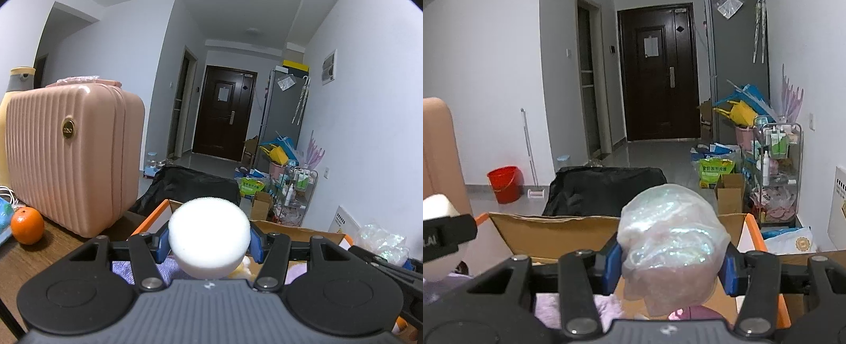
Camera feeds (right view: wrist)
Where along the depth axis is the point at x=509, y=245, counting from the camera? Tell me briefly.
The point at x=509, y=245 is at a depth of 0.367 m.
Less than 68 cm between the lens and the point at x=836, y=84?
no
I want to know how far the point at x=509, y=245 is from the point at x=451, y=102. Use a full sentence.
A straight line from the point at x=509, y=245 to the point at x=451, y=102 would be 3.179 m long.
